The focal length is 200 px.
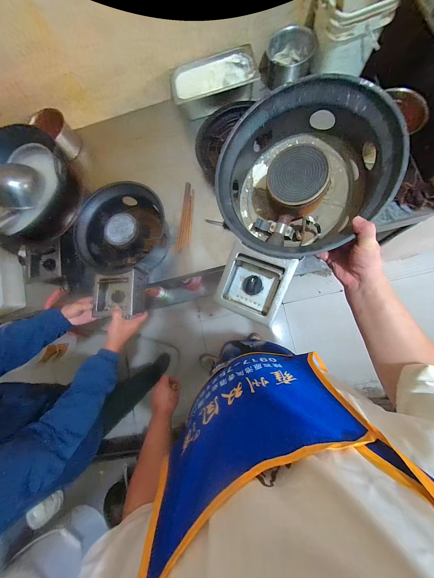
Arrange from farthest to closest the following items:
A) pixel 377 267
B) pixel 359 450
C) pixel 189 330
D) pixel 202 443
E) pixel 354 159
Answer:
1. pixel 189 330
2. pixel 354 159
3. pixel 377 267
4. pixel 202 443
5. pixel 359 450

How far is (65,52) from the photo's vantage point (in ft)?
2.341

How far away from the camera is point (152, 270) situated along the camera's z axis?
30.14 inches

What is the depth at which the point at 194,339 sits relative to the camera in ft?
4.832

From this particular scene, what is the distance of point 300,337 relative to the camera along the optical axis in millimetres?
1311

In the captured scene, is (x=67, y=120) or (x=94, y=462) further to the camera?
(x=94, y=462)

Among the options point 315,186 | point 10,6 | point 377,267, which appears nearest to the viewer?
point 377,267

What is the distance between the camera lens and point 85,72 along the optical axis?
767 mm

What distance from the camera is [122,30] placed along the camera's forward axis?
0.715 m

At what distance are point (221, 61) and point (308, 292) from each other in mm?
1159

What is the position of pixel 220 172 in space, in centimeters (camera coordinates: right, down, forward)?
(0.8, -25.4, 44.9)

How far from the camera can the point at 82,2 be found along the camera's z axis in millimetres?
648

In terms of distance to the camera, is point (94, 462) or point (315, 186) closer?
point (315, 186)

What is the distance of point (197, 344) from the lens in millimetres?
1464

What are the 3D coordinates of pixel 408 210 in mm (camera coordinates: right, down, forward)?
(624, -255, 663)

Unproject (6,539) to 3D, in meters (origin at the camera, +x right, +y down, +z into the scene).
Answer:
(-0.928, 1.108, 0.895)

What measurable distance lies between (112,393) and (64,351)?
49.5 cm

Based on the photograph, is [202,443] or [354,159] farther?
[354,159]

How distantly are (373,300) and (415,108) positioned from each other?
67.7 centimetres

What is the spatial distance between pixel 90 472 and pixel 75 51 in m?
1.726

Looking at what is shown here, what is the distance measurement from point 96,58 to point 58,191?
1.652 feet

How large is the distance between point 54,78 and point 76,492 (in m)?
1.726

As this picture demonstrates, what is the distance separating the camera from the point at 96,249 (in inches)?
29.76
